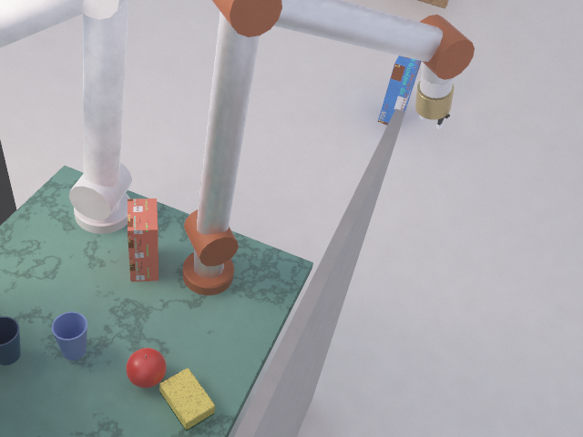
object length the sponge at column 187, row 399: 0.11 m
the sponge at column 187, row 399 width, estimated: 0.07 m
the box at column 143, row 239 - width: 0.06 m
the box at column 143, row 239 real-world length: 0.20 m
